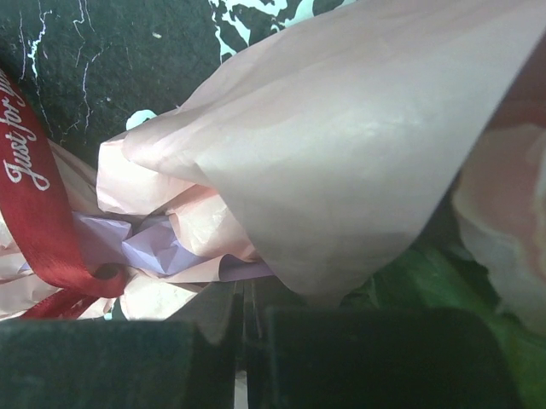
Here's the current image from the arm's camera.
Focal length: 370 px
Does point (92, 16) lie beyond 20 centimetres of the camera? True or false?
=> False
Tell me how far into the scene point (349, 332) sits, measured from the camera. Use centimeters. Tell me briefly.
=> The depth of point (349, 332) is 3.3 centimetres.
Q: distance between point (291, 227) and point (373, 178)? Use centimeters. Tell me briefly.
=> As the crow flies, point (291, 227) to point (373, 178) is 1.9 centimetres.
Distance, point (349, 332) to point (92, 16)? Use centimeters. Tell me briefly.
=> The Euclidean distance from point (349, 332) to point (92, 16) measures 13.9 centimetres.
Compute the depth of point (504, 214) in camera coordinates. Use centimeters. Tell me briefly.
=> The z-distance from the camera to point (504, 214) is 6.5 centimetres.
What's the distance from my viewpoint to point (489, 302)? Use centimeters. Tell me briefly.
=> Point (489, 302) appears at a camera distance of 7.0 centimetres.
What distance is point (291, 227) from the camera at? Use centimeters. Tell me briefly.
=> In camera coordinates, point (291, 227) has a depth of 7.4 centimetres.
